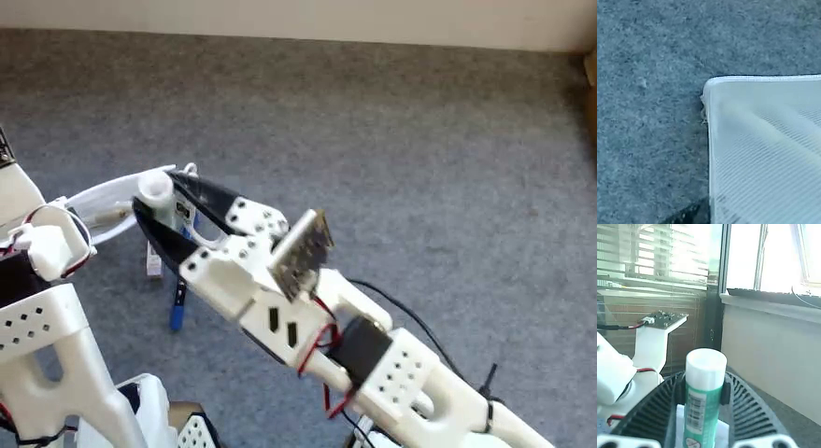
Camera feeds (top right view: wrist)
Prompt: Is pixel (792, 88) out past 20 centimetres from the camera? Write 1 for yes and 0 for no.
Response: 1

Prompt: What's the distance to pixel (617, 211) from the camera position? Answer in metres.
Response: 0.250

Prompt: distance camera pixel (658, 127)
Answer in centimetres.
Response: 26.4

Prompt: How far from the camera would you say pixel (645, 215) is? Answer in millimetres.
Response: 249

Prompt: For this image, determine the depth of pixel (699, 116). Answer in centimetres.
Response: 26.6

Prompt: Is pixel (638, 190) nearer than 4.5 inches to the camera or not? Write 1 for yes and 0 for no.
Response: 0

